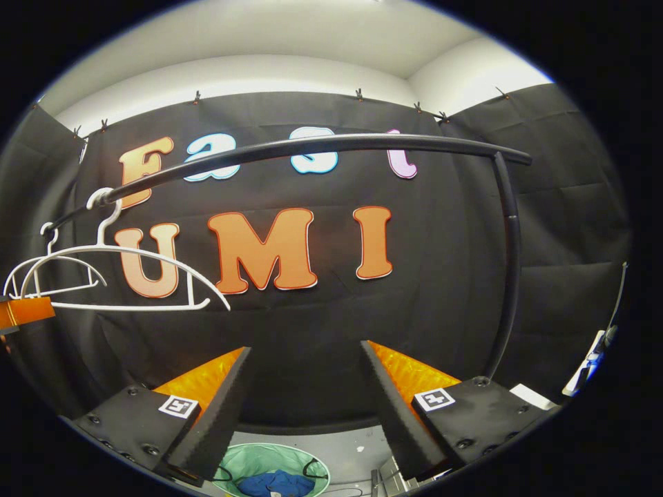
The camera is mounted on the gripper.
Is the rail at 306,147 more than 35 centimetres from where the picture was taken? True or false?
False.
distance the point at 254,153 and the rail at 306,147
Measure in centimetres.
Roughly 5.0 centimetres.
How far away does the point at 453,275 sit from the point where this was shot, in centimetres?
Looks like 89.3 centimetres.
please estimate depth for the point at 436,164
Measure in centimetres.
Roughly 94.0 centimetres from the viewpoint.
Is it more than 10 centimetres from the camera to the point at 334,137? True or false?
True.
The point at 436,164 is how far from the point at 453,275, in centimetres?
Close to 59.9 centimetres.
